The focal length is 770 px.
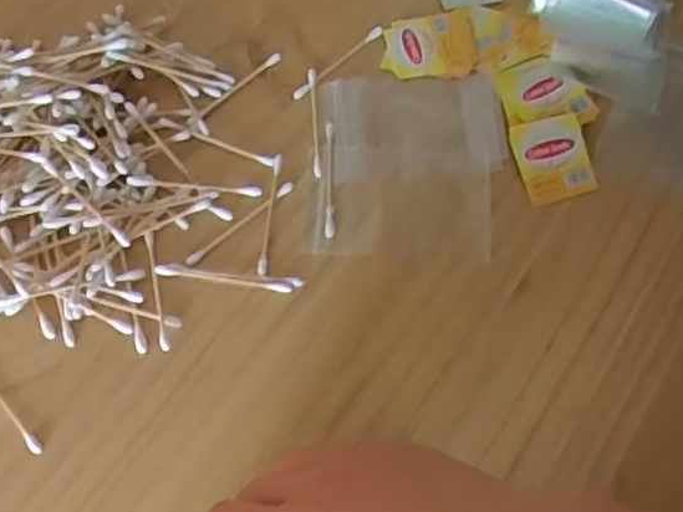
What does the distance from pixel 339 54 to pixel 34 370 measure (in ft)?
0.822

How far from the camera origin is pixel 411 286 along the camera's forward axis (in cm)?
40.2

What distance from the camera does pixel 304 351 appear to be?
1.271 feet

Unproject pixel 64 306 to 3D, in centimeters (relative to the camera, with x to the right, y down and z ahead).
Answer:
(-14.1, 2.6, 39.4)

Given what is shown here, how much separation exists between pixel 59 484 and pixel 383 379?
0.161m

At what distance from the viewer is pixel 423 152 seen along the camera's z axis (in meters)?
0.437

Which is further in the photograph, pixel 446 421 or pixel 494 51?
pixel 494 51

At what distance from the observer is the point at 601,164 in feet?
1.428

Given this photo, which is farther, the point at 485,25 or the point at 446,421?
the point at 485,25

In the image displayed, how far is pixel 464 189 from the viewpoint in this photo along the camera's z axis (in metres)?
0.422

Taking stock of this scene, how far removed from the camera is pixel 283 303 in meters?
0.398

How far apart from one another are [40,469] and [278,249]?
15.7 centimetres

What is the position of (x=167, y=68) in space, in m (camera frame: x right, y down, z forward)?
(-0.103, -0.111, 0.456)

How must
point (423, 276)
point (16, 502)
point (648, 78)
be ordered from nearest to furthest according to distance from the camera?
point (16, 502)
point (423, 276)
point (648, 78)

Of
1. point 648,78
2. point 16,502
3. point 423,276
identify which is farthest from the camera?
point 648,78

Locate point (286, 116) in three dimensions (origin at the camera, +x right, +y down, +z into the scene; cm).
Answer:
(-3.2, -8.2, 44.8)

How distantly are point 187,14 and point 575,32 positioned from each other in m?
0.240

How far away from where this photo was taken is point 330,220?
41.9 cm

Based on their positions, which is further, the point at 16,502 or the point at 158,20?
the point at 158,20

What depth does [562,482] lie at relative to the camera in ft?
1.160

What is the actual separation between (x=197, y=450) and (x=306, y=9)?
0.278 metres

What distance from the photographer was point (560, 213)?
16.66 inches

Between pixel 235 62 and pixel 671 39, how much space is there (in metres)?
0.270
